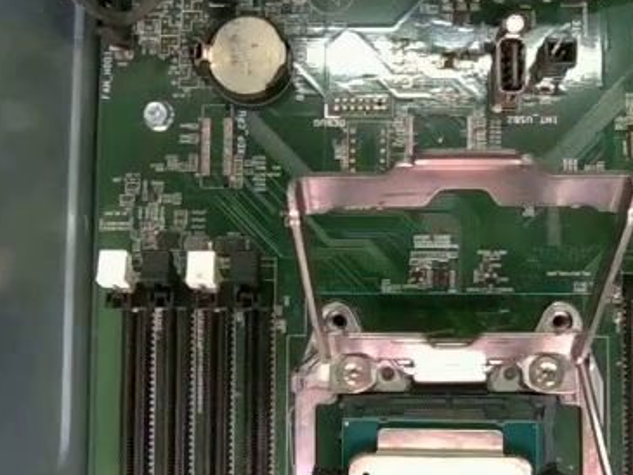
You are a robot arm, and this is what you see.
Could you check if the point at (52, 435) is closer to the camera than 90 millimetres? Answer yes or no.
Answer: no
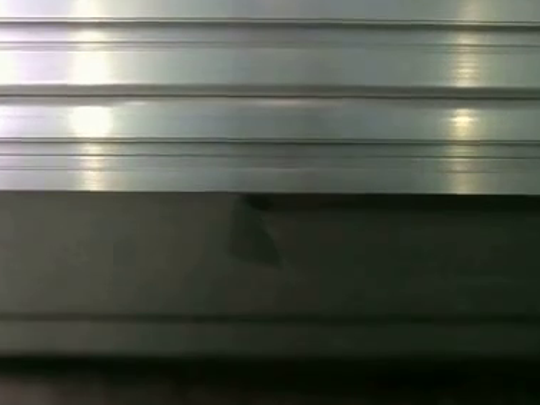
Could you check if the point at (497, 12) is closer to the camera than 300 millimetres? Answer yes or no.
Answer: yes
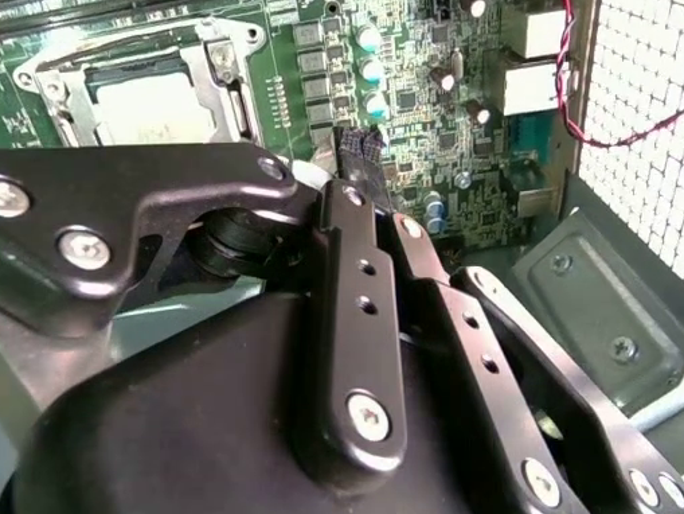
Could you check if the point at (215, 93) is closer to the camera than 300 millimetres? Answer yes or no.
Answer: yes
